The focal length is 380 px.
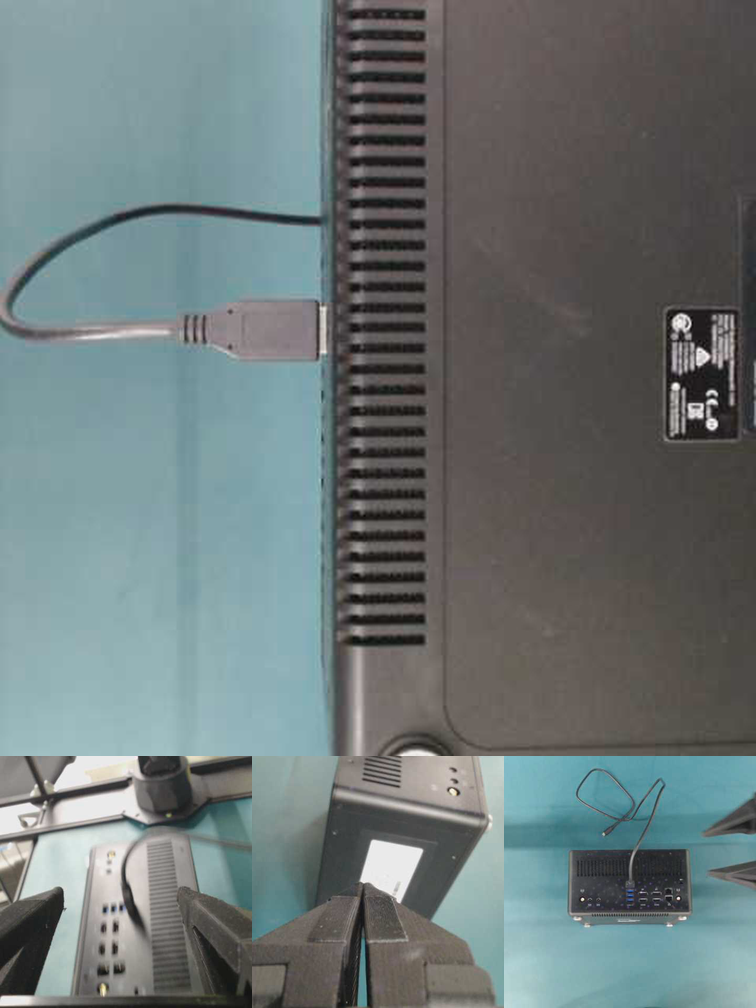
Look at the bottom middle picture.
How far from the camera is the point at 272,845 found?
47.9cm

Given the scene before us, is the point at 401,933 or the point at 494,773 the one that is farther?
the point at 494,773

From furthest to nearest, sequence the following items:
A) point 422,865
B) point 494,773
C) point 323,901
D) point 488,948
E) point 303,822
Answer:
1. point 494,773
2. point 303,822
3. point 488,948
4. point 323,901
5. point 422,865

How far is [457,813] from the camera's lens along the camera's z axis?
27.7 centimetres

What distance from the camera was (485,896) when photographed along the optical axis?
498 mm

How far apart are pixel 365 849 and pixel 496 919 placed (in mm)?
247

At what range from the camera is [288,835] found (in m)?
0.496

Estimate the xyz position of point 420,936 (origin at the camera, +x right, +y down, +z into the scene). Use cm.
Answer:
(1.0, 1.4, 9.3)

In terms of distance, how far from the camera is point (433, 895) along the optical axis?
0.346 metres

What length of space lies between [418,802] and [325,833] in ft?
0.253

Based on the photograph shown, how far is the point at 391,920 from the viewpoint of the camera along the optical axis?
0.107 meters

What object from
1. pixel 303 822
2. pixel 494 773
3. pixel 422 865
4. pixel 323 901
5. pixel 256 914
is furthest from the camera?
pixel 494 773

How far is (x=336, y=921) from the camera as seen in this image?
0.107 metres

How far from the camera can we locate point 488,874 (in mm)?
524

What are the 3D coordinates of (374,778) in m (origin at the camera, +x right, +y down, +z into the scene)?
(-0.003, -0.076, 0.278)

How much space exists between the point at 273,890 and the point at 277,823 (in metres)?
0.111

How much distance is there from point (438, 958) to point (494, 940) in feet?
1.304

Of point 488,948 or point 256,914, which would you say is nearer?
point 256,914

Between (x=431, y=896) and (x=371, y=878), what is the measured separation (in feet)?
0.194

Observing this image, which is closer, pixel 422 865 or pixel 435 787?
pixel 435 787

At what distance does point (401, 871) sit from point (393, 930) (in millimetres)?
225

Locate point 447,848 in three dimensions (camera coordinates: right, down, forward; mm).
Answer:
(55, -26, 298)

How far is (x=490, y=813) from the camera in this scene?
2.008 feet
